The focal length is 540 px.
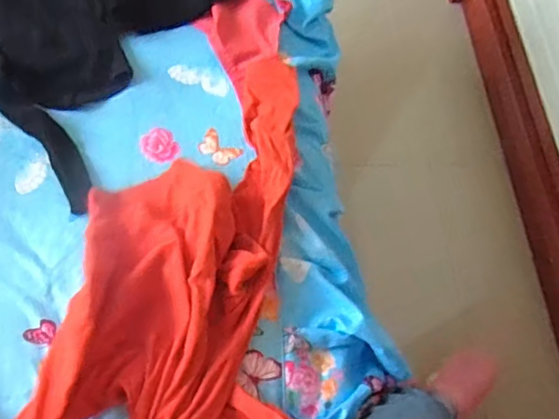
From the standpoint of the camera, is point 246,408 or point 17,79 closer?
point 246,408

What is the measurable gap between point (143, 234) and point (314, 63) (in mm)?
375

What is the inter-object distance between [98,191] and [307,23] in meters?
0.395

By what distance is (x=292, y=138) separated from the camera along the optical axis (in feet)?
2.314

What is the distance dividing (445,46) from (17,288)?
1.436 m

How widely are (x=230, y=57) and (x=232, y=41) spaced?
0.043 meters

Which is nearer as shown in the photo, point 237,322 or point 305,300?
point 237,322

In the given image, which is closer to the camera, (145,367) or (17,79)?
(145,367)

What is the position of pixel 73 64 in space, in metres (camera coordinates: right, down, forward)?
(-0.277, -0.189, 0.716)

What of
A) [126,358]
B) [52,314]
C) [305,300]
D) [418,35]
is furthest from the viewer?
[418,35]

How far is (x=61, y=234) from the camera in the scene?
0.624m

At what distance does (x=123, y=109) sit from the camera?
0.715 meters

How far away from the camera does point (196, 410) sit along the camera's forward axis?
527mm

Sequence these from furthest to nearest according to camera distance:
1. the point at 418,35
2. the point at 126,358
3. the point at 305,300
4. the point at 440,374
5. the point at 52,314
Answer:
the point at 418,35
the point at 440,374
the point at 305,300
the point at 52,314
the point at 126,358

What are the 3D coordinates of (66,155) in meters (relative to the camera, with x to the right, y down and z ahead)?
(-0.273, -0.068, 0.669)

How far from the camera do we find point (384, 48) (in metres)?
1.839

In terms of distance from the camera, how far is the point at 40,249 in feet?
2.000

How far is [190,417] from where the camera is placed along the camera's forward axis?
0.521 metres

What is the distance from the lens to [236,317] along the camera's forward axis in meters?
0.581

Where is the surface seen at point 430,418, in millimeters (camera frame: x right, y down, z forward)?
(149, 214, 555)

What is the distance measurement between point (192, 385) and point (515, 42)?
1219 millimetres

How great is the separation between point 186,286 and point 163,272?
1.16 inches

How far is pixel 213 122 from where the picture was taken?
2.410ft
